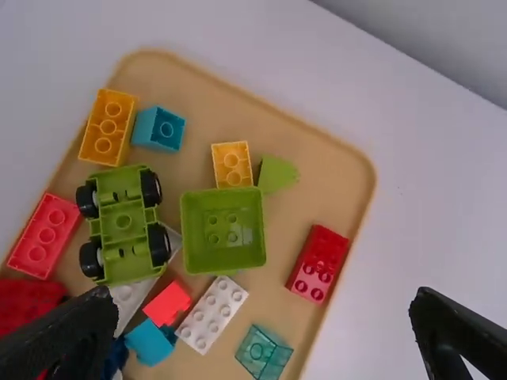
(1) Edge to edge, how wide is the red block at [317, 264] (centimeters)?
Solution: I'd estimate 4.1 centimeters.
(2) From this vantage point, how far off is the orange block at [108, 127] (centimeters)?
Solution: Depth: 26.4 centimeters.
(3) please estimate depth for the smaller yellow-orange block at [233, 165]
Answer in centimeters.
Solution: Estimated at 27.3 centimeters.
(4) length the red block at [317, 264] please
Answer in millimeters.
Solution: Roughly 63 millimeters at its longest.
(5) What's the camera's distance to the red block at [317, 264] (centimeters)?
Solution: I'd say 27.4 centimeters.
